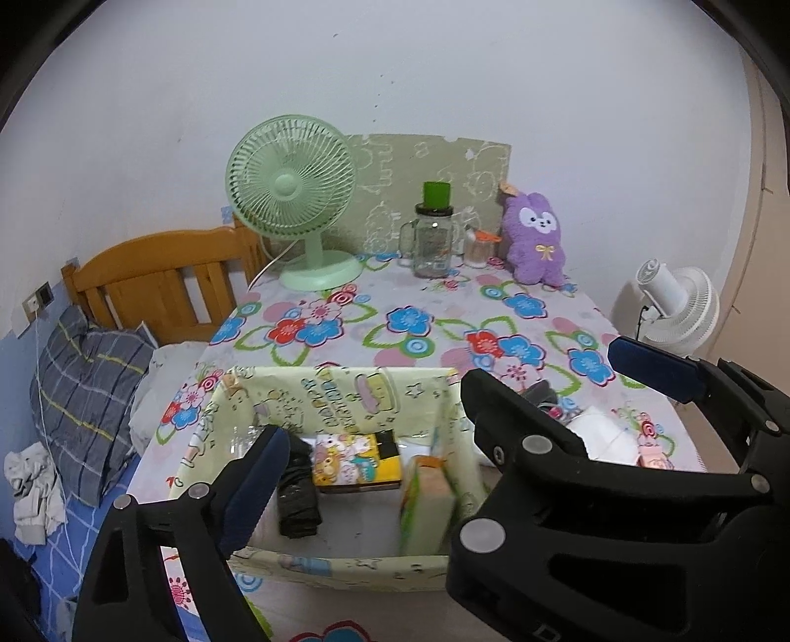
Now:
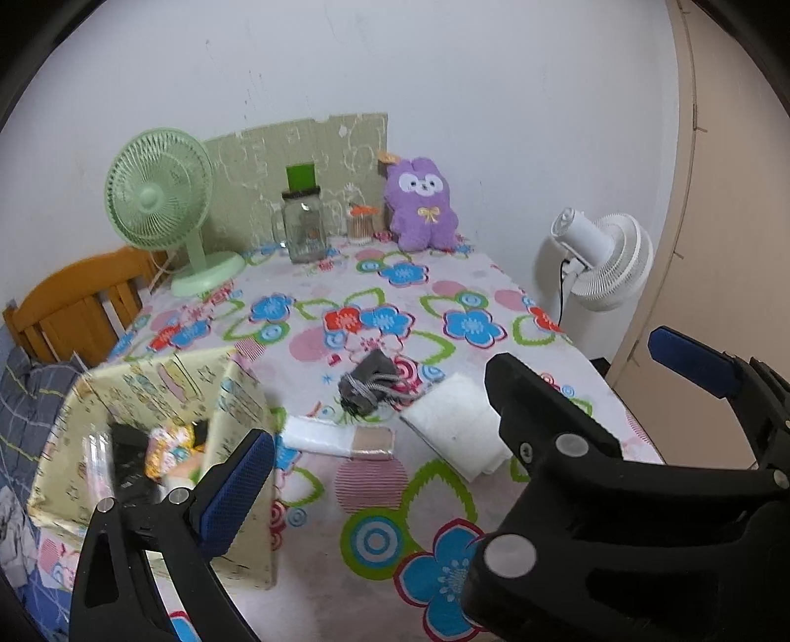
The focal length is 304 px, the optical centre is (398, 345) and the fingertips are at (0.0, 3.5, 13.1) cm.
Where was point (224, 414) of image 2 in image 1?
[471, 434]
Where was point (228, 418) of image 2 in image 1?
[472, 437]
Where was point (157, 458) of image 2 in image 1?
[330, 467]
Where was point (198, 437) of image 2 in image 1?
[384, 449]
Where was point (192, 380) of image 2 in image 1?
[396, 393]
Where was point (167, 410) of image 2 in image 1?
[344, 418]
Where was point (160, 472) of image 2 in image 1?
[335, 482]
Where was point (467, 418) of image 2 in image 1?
[603, 444]
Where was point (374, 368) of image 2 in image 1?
[546, 397]
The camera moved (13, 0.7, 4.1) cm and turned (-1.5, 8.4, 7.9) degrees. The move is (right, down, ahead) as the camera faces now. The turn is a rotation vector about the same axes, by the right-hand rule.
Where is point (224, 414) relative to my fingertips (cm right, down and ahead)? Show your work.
In image 1: (471, 434)
Lens distortion: too large to triangulate
Depth ≈ 15.5 cm
Right of the camera ≈ -10.2 cm
Down from the camera ≈ 4.1 cm
From the fingertips = (right, down, depth) - fingertips = (-10.2, 4.1, 15.5) - (0.0, 3.5, 13.1) = (-10.2, 0.6, 2.4) cm
Between the fingers? no
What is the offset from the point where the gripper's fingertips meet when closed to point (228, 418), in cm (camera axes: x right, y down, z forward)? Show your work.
In image 1: (472, 437)
Lens distortion: too large to triangulate
Depth ≈ 15.7 cm
Right of the camera ≈ -10.1 cm
Down from the camera ≈ 4.3 cm
From the fingertips = (right, down, depth) - fingertips = (-10.1, 4.3, 15.7) - (0.0, 3.5, 13.1) = (-10.1, 0.8, 2.6) cm
Between the fingers? no
